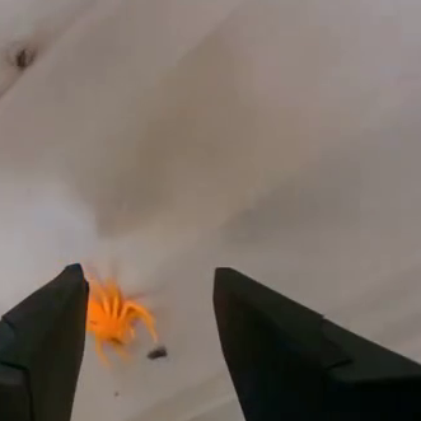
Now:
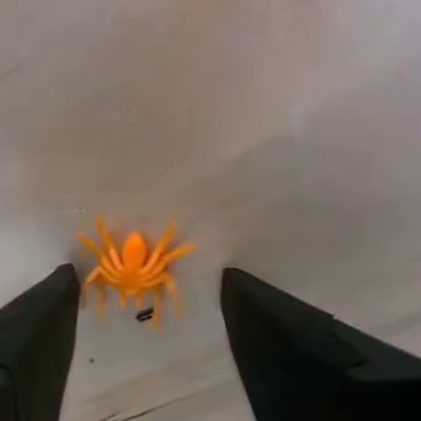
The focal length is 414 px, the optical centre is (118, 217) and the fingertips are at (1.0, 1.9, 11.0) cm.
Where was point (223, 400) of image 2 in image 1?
[227, 420]
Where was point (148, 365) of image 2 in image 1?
[164, 394]
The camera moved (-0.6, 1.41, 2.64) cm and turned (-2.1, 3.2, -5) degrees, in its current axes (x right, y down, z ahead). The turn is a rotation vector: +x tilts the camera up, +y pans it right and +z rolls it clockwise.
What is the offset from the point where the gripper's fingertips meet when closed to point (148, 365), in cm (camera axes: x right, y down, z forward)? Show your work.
Match in image 1: (164, 394)
Lens distortion: small
With the camera's turn undone = (164, 394) rotated by (2.1, -3.2, 5) degrees = (126, 378)
Shift in x = 126 - 148 = -22 px
Pixels from centre = 126 - 118 = 8 px
Depth = (focal length * move right - pixels from centre * move ahead) / shift = (414 * (-0.6) - 8 * 2.64) / (-22) = (-248.4 - 21.12) / (-22) = -269.52 / (-22) = 12.3 cm
Right of the camera = (x - centre x) * depth / focal length = (148 - 118) * 12.3 / 414 = 0.9 cm
Down from the camera = (y - centre y) * depth / focal length = (365 - 217) * 12.3 / 414 = 4.4 cm
Offset = (right, down, depth) - fingertips = (0.9, 4.4, 12.3) - (1.0, 1.9, 11.0) = (-0.1, 2.5, 1.3) cm
Would closing now pinch that exact spot? no
